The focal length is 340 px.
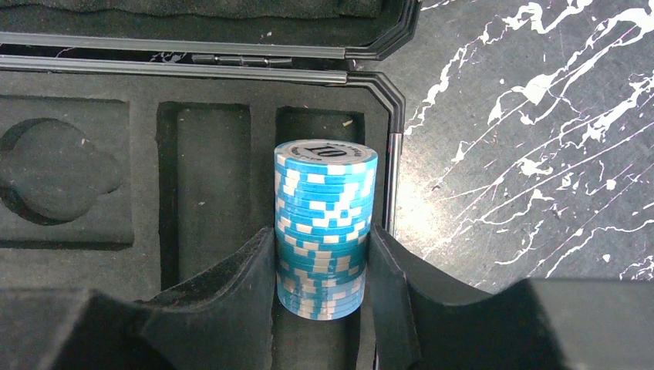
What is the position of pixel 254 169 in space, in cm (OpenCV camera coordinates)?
(-3.3, -0.8, 14.9)

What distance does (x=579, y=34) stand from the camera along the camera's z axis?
0.657ft

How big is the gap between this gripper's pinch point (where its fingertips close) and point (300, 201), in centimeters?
3.4

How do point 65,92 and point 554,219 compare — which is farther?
point 554,219

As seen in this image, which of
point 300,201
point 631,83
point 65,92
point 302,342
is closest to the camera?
point 300,201

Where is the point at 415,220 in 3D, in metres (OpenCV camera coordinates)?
(0.055, 0.020, 0.210)

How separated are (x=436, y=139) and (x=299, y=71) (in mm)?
100

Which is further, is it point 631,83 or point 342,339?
point 631,83

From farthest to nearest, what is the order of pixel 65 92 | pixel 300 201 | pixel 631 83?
pixel 631 83 → pixel 65 92 → pixel 300 201

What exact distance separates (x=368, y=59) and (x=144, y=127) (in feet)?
0.334

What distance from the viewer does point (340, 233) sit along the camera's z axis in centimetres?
12.2

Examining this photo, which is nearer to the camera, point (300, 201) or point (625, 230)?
point (300, 201)

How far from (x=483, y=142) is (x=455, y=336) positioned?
18.6 centimetres

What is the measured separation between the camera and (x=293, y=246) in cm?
12.5

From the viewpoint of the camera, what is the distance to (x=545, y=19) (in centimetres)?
19.8

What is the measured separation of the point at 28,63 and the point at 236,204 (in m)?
0.105

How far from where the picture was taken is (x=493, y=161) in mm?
208

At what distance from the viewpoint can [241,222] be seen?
0.172 m

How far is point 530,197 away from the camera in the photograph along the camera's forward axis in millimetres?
212

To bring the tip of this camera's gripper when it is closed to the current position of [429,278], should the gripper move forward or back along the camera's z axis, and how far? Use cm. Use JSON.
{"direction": "back", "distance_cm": 6.5}

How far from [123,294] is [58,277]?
0.519 ft

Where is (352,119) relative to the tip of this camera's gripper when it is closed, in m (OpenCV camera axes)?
(0.014, -0.054, 0.022)

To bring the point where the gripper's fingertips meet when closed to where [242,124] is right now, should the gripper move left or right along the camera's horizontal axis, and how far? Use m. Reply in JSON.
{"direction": "left", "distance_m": 0.041}

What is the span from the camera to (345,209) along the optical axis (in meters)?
0.120

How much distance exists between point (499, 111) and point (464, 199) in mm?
58

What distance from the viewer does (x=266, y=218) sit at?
0.498 ft

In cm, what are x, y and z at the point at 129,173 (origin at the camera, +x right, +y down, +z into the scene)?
(-9.4, -0.7, 15.8)
